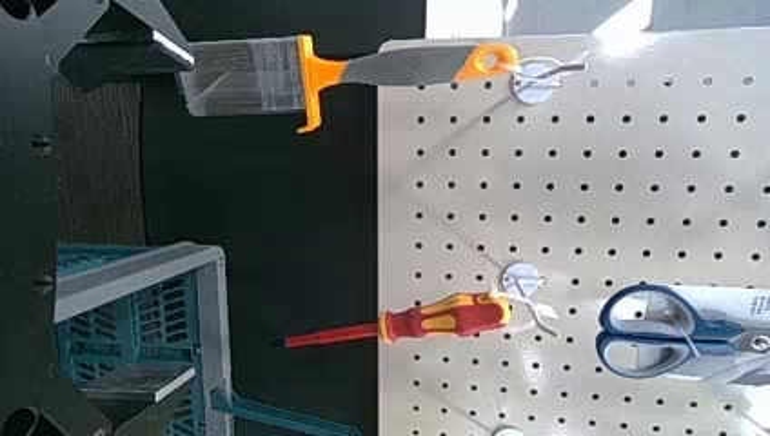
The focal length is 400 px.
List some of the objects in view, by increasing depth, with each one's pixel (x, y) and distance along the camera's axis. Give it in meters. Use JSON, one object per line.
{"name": "orange and gray brush", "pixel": [262, 75], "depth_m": 0.262}
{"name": "blue scissors", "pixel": [680, 335], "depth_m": 0.265}
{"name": "red and yellow screwdriver", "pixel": [460, 313], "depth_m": 0.295}
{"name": "white pegboard hook", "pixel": [534, 79], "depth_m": 0.327}
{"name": "white pegboard", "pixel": [651, 162], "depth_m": 0.333}
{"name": "white pegboard hook", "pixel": [522, 275], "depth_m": 0.363}

